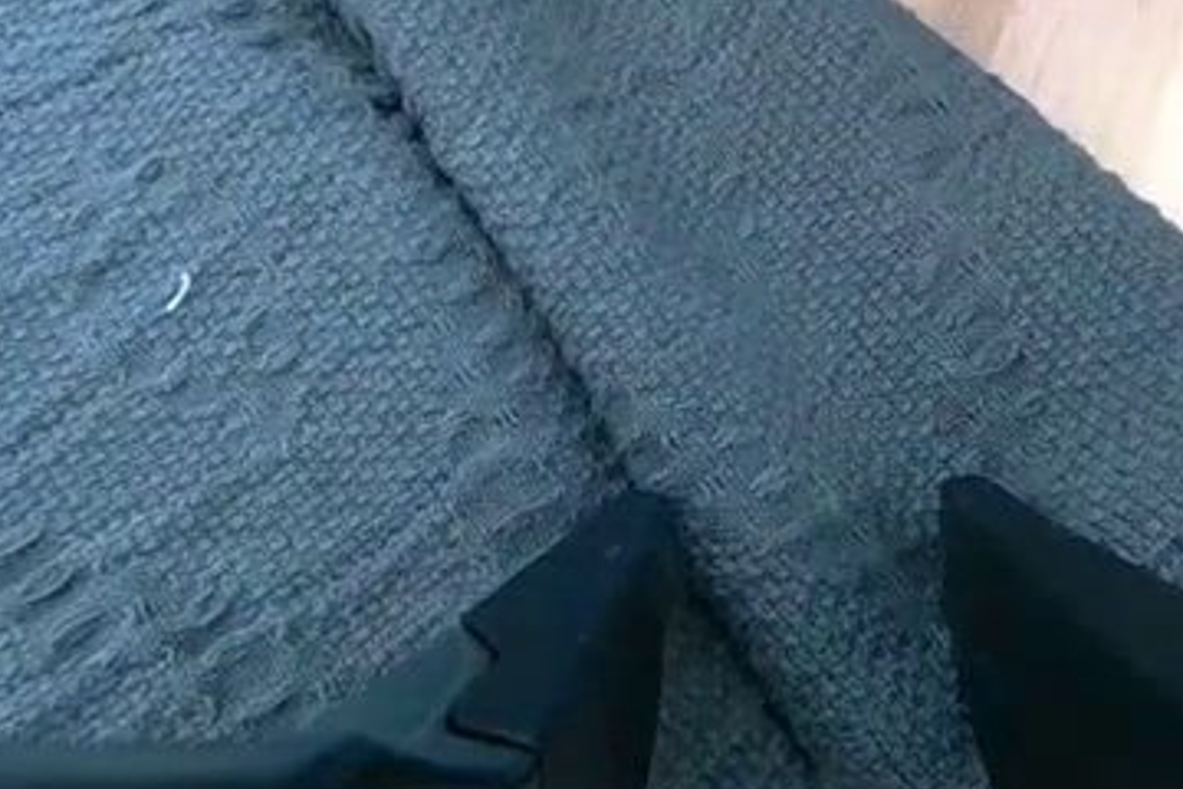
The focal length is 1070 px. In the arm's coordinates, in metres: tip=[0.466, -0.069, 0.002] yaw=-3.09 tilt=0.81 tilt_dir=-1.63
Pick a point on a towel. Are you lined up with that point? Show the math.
Towel: pixel (810, 547)
Where the gripper would land if lowered straight down: (814, 546)
Error right in the image ≈ 0.000 m
Error up in the image ≈ 0.000 m
Image right, in the arm's axes = (cos(yaw), sin(yaw)) = (cos(-3.09), sin(-3.09)) = (-0.999, -0.052)
Image up, in the arm's axes = (-sin(yaw), cos(yaw)) = (0.052, -0.999)
Move = error right * image right + error up * image up = 0.000 * (-0.999, -0.052) + 0.000 * (0.052, -0.999) = (0.000, 0.000) m
New position = tip + move = (0.466, -0.069) + (0.000, 0.000) = (0.466, -0.069) m
Distance to move = sqrt(0.000^2 + 0.000^2) = 0.000 m
Lined up (within 0.02 m)? 0.000 < 0.02, so yes
